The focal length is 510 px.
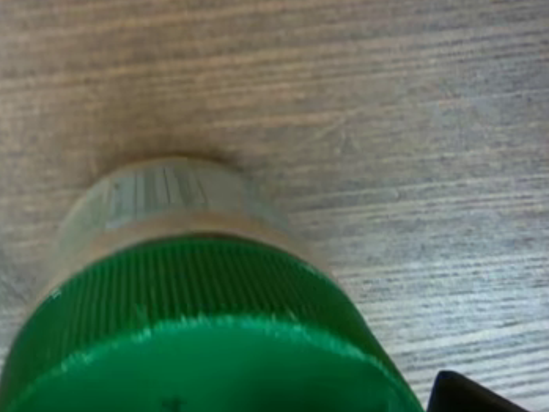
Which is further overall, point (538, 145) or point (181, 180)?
point (538, 145)

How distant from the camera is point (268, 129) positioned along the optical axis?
0.140 metres

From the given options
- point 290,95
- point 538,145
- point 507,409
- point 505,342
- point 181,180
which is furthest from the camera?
point 505,342

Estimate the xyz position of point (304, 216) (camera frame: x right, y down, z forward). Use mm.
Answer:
(8, 3, 151)

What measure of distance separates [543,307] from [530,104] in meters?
0.068

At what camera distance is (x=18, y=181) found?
0.418ft

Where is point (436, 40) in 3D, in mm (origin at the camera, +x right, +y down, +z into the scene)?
(42, -44, 144)

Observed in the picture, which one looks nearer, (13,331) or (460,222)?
(13,331)

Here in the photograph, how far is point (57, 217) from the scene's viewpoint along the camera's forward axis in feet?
0.437

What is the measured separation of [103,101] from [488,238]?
0.398 ft

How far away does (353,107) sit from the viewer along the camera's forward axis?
0.144 metres

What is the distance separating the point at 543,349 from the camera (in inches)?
7.41

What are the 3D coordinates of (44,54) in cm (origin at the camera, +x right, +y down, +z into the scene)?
(-5.7, -3.8, 12.0)

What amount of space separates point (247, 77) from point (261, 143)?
0.018 metres

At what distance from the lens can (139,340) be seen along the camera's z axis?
61 mm

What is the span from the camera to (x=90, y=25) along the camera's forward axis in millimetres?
120

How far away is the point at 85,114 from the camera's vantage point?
0.415ft

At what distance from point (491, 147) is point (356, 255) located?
49 mm

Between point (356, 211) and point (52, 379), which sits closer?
point (52, 379)

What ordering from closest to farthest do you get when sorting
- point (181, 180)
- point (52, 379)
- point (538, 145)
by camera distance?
point (52, 379), point (181, 180), point (538, 145)

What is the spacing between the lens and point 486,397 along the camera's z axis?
0.087 meters
